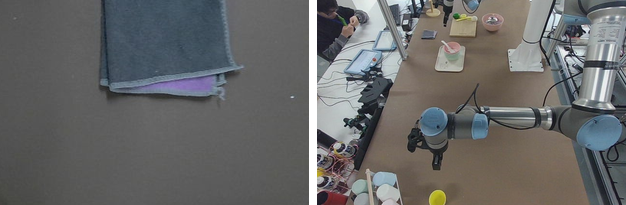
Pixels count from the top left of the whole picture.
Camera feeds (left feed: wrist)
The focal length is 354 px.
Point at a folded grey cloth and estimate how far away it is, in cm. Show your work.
Position in the image: (163, 30)
Edge pixels: (101, 34), (228, 37)
Apparent span = sqrt((228 - 101)^2 + (37 - 34)^2) = 127 px
Physical span ≈ 12.9 cm
Depth = focal length * physical span / apparent span = 354 * 12.9 / 127 = 36.0 cm
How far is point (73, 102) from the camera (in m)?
0.343
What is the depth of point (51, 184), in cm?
32.5
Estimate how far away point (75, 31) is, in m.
0.359
